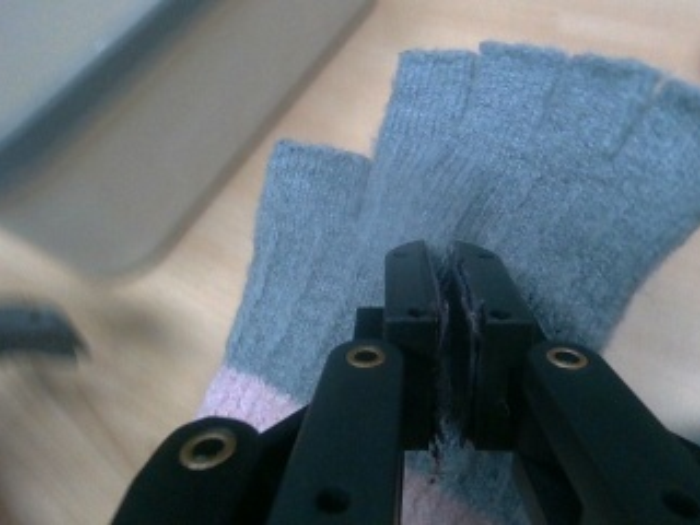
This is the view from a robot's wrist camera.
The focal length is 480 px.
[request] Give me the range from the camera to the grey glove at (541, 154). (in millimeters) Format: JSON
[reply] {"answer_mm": 116}
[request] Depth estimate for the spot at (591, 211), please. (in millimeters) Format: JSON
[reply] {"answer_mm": 106}
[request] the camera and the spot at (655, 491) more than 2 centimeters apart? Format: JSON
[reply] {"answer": true}
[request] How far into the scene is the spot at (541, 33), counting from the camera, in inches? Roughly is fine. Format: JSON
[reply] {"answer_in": 10}
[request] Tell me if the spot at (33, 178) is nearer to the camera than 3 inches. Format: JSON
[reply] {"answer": false}
